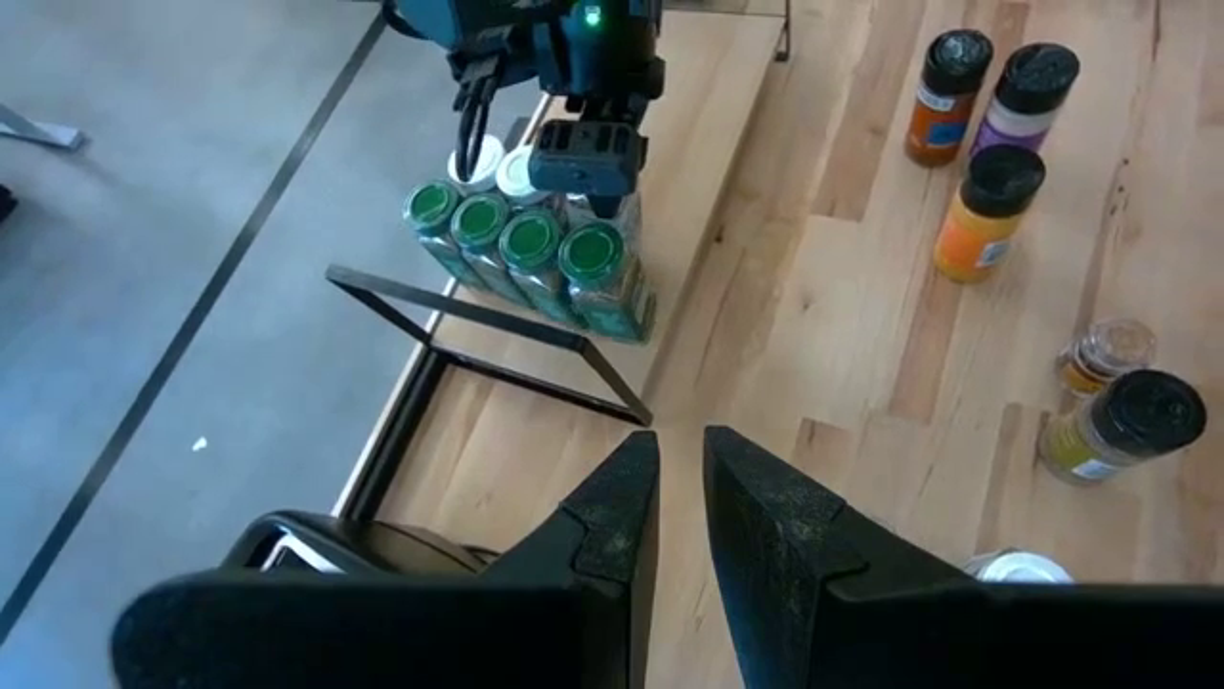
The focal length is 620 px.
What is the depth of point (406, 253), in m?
1.69
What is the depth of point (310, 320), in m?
1.69
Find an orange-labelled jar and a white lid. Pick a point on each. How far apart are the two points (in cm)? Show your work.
Orange-labelled jar: pixel (1005, 178), depth ≈ 39.4 cm
White lid: pixel (511, 182), depth ≈ 44.2 cm
Difference in the image plane ≈ 32.4 cm
Depth difference = 44.2 - 39.4 = 4.8 cm
Distance = √(difference in the image plane² + depth difference²) = √(32.4² + 4.8²) = 32.8 cm
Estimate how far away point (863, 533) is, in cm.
6.7
